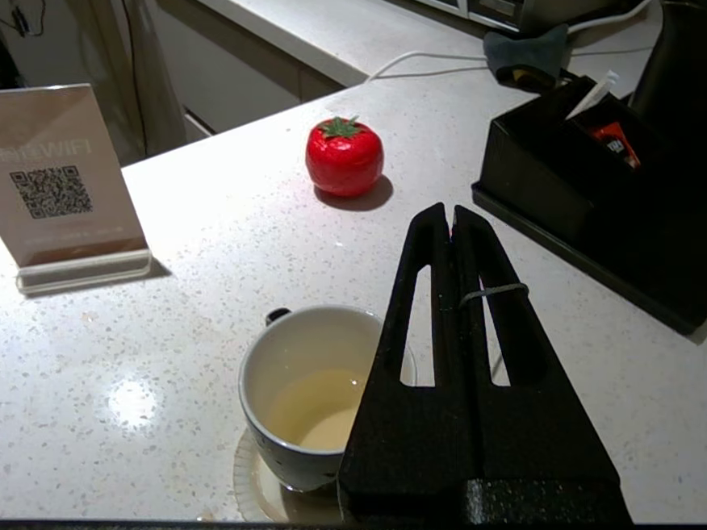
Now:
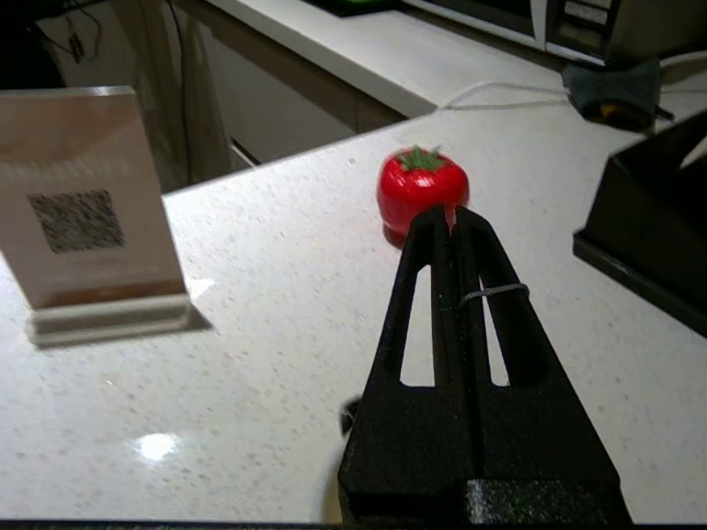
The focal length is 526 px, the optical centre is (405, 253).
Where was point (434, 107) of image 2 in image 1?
[365, 77]
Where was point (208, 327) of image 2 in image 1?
[168, 274]
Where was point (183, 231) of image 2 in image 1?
[142, 197]
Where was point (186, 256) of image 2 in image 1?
[145, 217]
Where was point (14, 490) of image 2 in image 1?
[25, 399]
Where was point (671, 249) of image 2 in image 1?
[540, 194]
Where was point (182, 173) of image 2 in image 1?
[137, 139]
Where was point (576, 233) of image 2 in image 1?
[473, 185]
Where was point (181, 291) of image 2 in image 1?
[143, 247]
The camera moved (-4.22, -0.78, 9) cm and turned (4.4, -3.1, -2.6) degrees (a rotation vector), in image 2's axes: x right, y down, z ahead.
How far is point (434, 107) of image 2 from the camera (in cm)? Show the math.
Match in image 1: (365, 77)
Lens distortion: small
With the camera's turn undone = (365, 77) rotated by (-4.4, 3.1, 2.6) degrees = (401, 120)
Disparity in x = 401 - 434 = -33 px
Pixels from centre = 401 - 405 = -4 px
Depth = (focal length * move right - pixels from centre * move ahead) / disparity = (526 * (-4.22) - (-4) * 9) / (-33) = (-2219.72 - (-36)) / (-33) = -2183.72 / (-33) = 66.2 cm
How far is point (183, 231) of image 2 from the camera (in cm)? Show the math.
Match in image 1: (142, 197)
Lens distortion: small
With the camera's turn undone = (142, 197) rotated by (-4.4, 3.1, 2.6) degrees = (180, 228)
Disparity in x = 180 - 183 = -3 px, too small to triangulate
Estimated depth ≈ 43.6 cm
